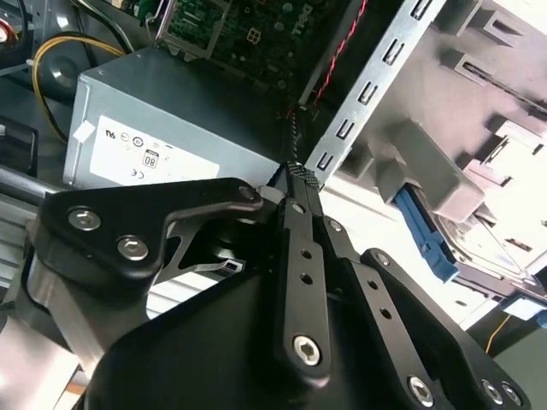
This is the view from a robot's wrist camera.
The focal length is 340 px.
Q: The carrier less wide than 0.3 in?
A: no
Q: How far from the camera would you say the carrier is?
A: 11.5 in
